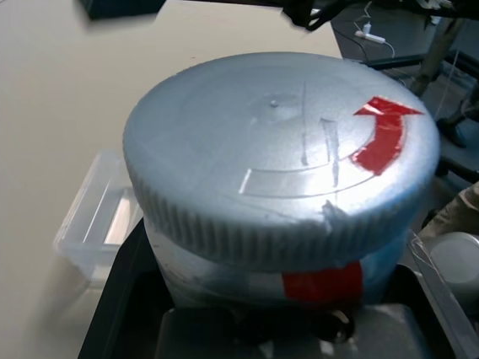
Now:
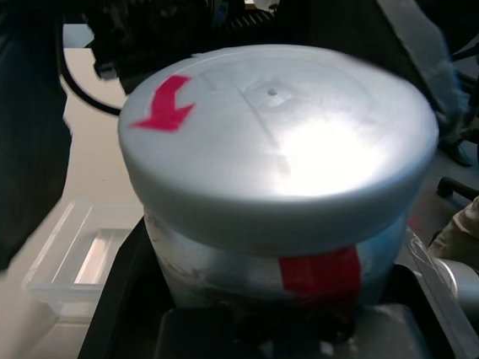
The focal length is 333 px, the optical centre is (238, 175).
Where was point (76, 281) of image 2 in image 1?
[105, 242]
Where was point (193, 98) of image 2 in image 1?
moved
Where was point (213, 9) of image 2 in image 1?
out of view
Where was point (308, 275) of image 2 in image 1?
on the gripper
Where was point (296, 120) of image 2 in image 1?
moved
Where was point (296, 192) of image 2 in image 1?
moved
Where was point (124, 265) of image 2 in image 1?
on the gripper
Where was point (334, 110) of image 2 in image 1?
moved
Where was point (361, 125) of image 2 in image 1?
moved
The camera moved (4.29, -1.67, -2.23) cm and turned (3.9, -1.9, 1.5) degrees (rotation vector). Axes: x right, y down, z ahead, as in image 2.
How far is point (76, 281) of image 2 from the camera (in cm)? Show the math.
Match in image 1: (105, 242)
Lens distortion: small
With the camera's turn undone = (105, 242) rotated by (-3.9, 1.9, -1.5) degrees = (118, 268)
Shift in x = 118 − 76 = 42 px
Pixels from centre = 118 − 238 = -120 px
Depth = (focal length × move right − pixels from centre × move ahead) ÷ shift = (333 × 4.29 − (-120) × (-2.23)) ÷ 42 = (1428.57 − 267.6) ÷ 42 = 1160.97 ÷ 42 = 27.6 cm
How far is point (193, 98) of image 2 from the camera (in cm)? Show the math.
Match in image 1: it moved, so can't triangulate
Depth by eye ≈ 7.0 cm
